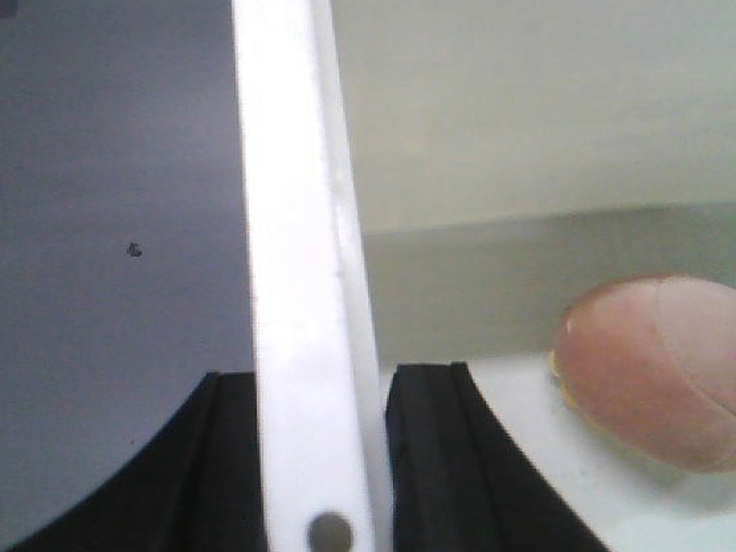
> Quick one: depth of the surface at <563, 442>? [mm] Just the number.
319
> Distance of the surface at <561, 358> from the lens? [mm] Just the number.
316
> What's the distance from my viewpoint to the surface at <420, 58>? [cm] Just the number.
23.4
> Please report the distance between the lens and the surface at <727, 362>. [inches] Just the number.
10.8
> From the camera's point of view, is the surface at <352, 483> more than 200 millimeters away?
nope
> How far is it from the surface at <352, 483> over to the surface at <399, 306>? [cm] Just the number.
27.5
